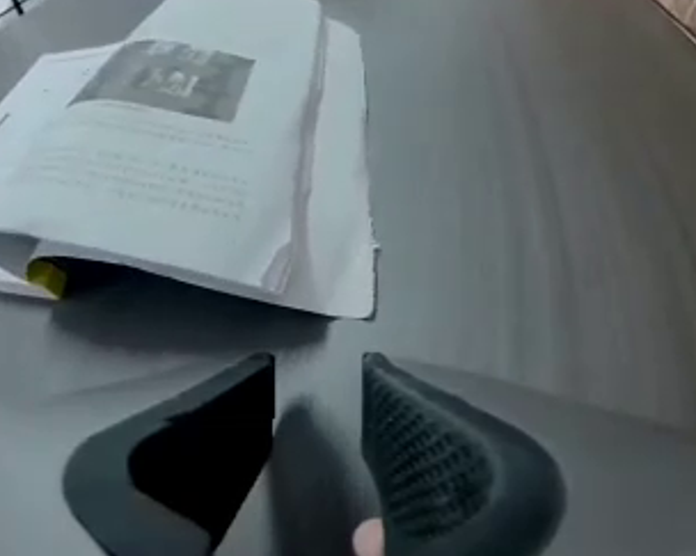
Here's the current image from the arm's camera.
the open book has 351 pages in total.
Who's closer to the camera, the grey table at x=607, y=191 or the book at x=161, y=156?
The book is closer to the camera.
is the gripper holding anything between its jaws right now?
no, it's empty
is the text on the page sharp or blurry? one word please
blurry
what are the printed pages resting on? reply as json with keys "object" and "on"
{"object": "printed pages", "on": "grey surface"}
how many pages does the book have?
351 pages
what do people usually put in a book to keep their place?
a bookmark
